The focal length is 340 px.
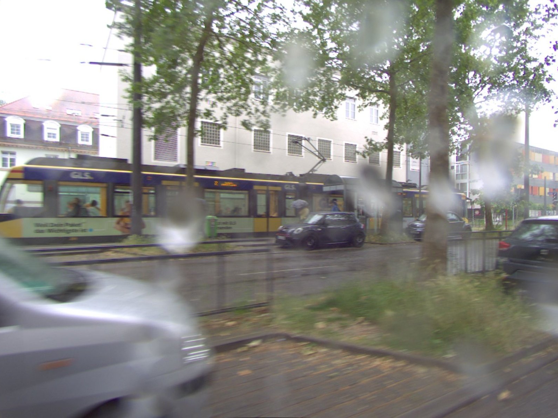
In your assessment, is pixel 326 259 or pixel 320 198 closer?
pixel 326 259

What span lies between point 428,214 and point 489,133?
21906 millimetres

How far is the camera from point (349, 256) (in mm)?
10742

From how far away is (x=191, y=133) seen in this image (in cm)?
1094

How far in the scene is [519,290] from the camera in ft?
18.7

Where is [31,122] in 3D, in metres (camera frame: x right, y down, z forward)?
(-30.55, -10.34, 41.94)

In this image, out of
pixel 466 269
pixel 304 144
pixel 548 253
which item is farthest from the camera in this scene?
pixel 304 144

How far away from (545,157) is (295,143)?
2303 inches

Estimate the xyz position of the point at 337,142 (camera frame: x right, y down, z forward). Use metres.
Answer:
(5.01, -5.49, 29.58)

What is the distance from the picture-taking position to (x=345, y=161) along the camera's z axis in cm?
3014

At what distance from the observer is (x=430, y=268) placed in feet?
16.1

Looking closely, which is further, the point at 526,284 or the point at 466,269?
the point at 466,269

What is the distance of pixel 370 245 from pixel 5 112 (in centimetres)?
4697

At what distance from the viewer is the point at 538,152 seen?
61.0 meters

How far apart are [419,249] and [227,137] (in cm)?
2052

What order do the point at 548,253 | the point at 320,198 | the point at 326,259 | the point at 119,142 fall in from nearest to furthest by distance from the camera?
the point at 548,253, the point at 326,259, the point at 320,198, the point at 119,142

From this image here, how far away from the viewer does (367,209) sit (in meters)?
17.5

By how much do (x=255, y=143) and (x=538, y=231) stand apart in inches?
842

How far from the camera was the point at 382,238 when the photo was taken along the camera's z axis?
1544cm

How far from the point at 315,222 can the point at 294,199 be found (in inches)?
99.9

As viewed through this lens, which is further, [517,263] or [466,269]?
[466,269]

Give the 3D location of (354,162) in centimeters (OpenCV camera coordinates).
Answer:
(671, -398, 3073)

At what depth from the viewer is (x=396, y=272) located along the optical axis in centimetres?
519
